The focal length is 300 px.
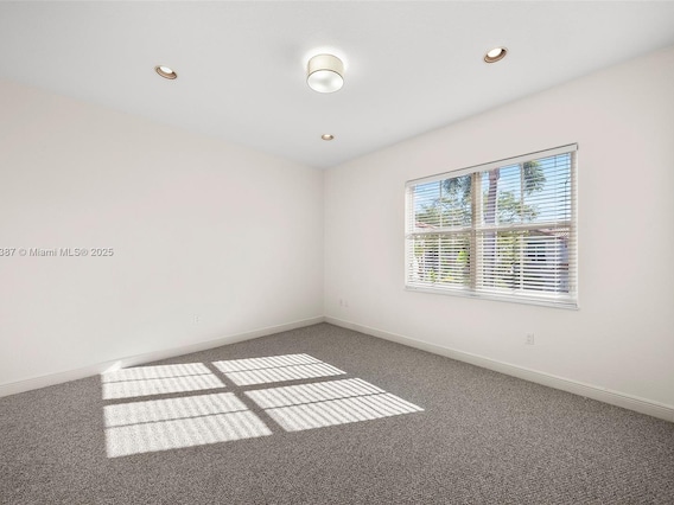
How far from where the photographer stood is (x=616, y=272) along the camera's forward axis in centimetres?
246

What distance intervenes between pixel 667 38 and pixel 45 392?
5839 mm

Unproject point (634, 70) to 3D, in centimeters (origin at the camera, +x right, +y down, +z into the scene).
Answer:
(238, -146, 237)

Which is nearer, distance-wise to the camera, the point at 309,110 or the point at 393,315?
the point at 309,110

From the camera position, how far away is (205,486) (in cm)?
167

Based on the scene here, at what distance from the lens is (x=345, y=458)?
1897mm

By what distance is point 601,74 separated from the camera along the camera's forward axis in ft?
8.27

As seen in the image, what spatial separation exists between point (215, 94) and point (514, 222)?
329 centimetres

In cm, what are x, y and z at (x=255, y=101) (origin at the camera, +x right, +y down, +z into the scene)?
(-82, -154, 306)

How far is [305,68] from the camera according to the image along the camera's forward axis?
2501 mm

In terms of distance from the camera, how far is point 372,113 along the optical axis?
3317 mm

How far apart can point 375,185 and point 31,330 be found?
4245 millimetres

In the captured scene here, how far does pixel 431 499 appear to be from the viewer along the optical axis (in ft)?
5.14

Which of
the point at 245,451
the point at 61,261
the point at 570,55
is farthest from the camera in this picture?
the point at 61,261

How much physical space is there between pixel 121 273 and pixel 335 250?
3056 millimetres

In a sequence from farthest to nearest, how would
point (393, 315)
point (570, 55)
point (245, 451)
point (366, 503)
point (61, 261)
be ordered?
point (393, 315) → point (61, 261) → point (570, 55) → point (245, 451) → point (366, 503)

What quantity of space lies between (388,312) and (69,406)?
356 cm

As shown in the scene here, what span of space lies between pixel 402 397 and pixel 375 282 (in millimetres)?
2086

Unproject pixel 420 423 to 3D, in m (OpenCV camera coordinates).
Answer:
(0.64, 1.30, 2.27)

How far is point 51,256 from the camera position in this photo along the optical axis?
295 cm

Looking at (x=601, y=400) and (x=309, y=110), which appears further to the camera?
(x=309, y=110)

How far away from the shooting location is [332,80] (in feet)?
7.86

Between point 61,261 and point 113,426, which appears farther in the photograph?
point 61,261
